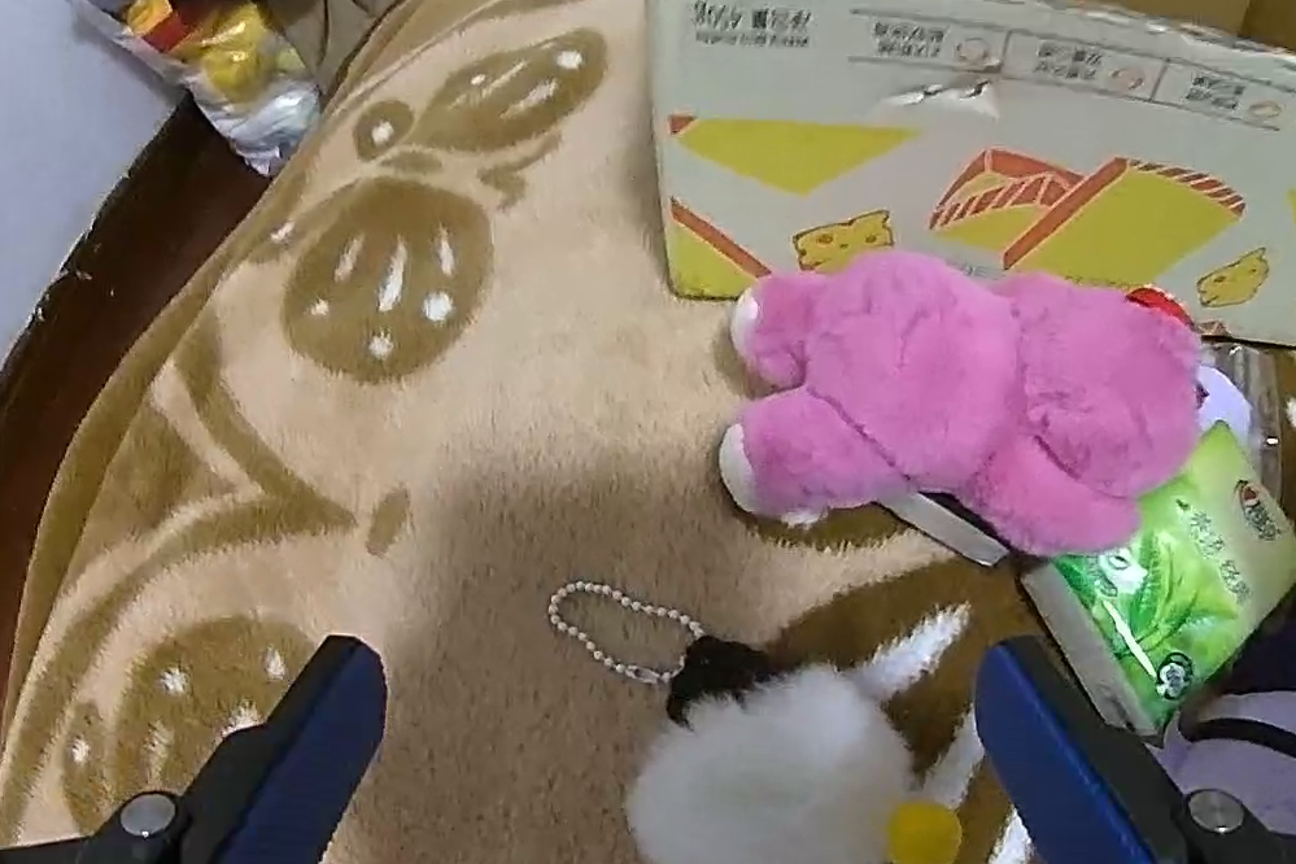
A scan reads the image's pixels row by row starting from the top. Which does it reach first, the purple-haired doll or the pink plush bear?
The pink plush bear.

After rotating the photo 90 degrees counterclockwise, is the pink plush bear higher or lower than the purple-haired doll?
Lower.

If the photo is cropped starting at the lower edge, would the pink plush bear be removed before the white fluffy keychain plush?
No.

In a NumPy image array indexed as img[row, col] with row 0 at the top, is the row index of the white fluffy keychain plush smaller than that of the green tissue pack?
No.

